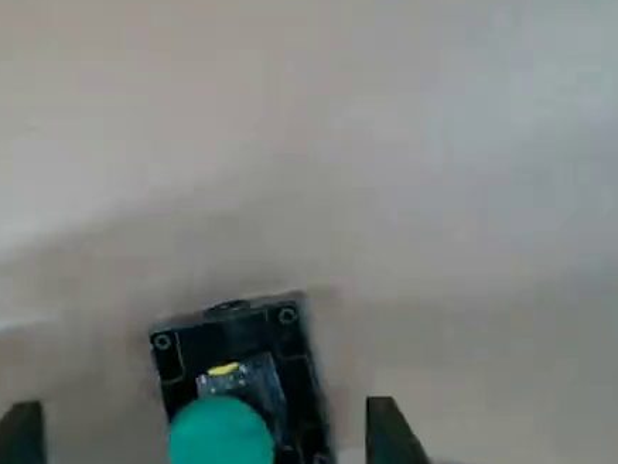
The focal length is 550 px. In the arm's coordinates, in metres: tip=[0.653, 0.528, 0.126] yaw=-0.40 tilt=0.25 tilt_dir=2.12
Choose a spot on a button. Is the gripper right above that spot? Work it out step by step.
Button: at (235, 413)
Going straight down, the gripper lands at: (261, 341)
Offset right in the image ≈ -0.004 m
Offset up in the image ≈ -0.020 m
Image right, in the arm's axes = (cos(yaw), sin(yaw)) = (cos(-0.40), sin(-0.40)) = (0.921, -0.389)
Image up, in the arm's axes = (-sin(yaw), cos(yaw)) = (0.389, 0.921)
Move = offset right × image right + offset up × image up = -0.004 × (0.921, -0.389) + (-0.020) × (0.389, 0.921) = (-0.011, -0.017) m
Target = tip + move = (0.653, 0.528) + (-0.011, -0.017) = (0.642, 0.511) m
Distance to move = √((-0.011)² + (-0.017)²) = 0.02025 m
Lined up (within 0.02 m)? 0.02025 ≥ 0.02, so no
